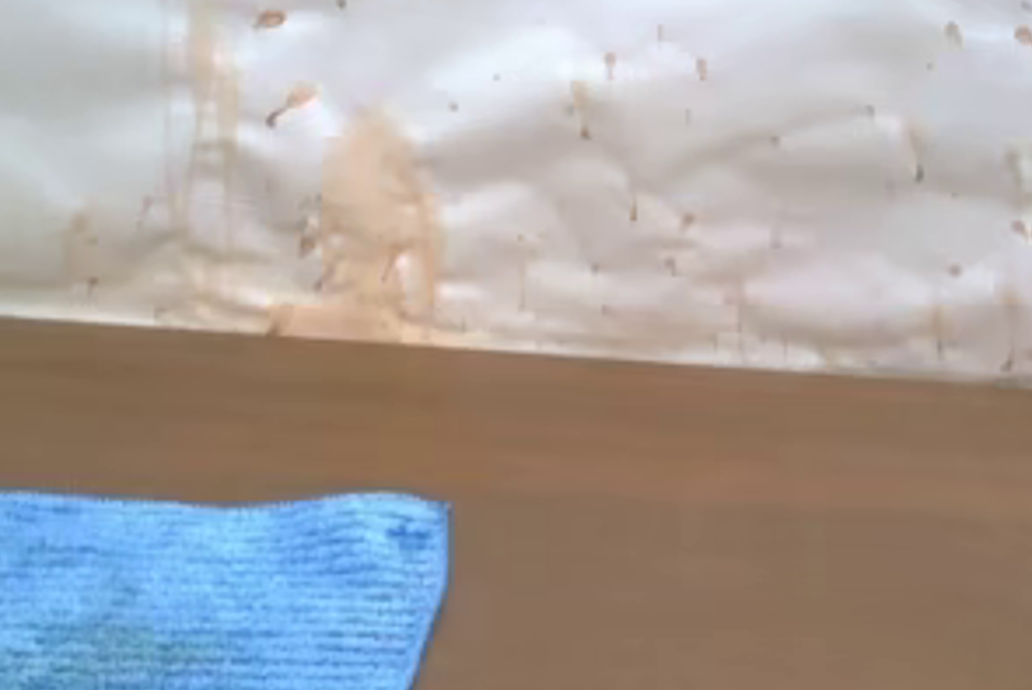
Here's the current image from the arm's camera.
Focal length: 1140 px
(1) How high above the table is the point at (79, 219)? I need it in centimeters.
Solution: roughly 5.1 cm
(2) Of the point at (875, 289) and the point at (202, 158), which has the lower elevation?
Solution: the point at (875, 289)
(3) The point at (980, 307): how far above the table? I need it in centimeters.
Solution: roughly 4.3 cm
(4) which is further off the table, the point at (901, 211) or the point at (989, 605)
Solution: the point at (901, 211)
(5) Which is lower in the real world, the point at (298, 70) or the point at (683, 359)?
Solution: the point at (683, 359)
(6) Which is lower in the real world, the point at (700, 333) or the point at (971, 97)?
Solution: the point at (700, 333)
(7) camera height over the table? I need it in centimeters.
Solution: roughly 24.7 cm
